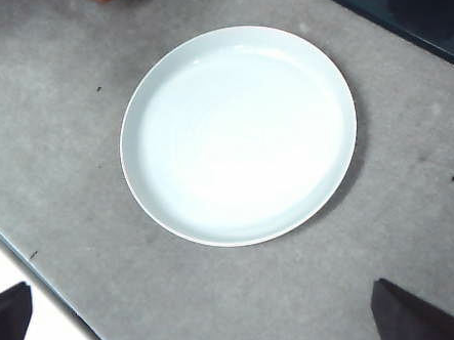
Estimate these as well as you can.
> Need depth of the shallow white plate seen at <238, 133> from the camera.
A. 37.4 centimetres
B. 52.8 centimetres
A. 37.4 centimetres
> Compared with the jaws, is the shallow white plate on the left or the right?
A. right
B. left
A. right
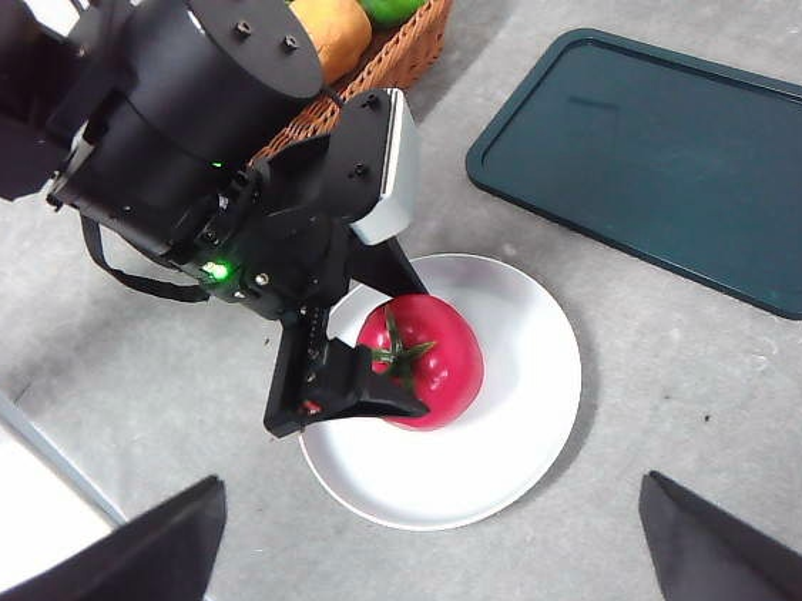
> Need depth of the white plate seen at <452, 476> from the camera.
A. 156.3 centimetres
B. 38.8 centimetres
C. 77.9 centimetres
B. 38.8 centimetres
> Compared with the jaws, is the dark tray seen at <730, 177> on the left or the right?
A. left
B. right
B. right
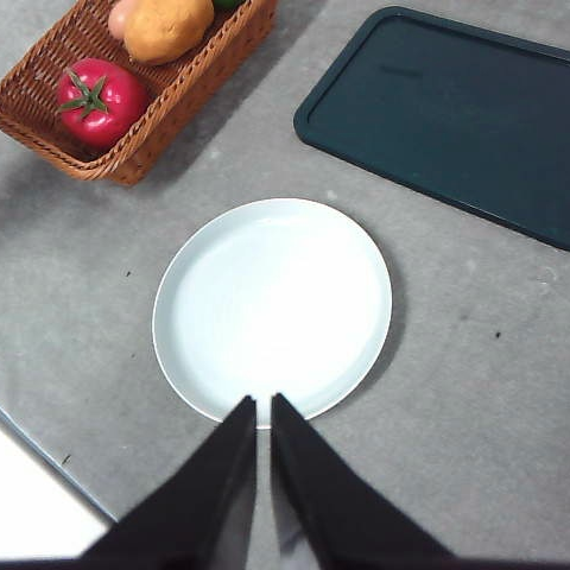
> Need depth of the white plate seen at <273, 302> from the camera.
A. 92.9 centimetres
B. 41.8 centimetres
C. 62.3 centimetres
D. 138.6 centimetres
B. 41.8 centimetres
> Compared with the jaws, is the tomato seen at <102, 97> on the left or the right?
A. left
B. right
A. left
